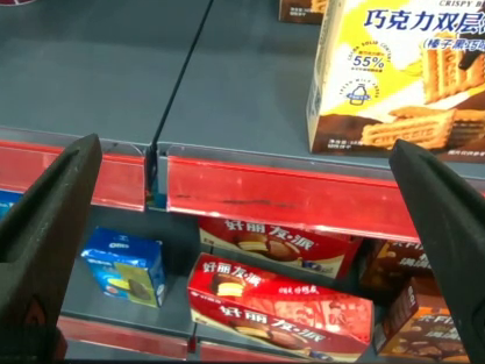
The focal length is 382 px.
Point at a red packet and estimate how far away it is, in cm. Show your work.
Pixel: (283, 299)
Opposite edges: (189, 286), (371, 338)
Size in pixels = sqrt((371 - 189)**2 + (338 - 286)**2) = 189 px
Real size ~ 24.3 cm
Distance from the camera = focal length * real size / size in pixels = 382 * 24.3 / 189 = 49.1 cm
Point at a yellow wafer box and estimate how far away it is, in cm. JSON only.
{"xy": [434, 50], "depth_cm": 19.4}
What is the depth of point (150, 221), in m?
0.690
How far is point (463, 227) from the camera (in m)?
0.086
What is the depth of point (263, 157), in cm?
26.0
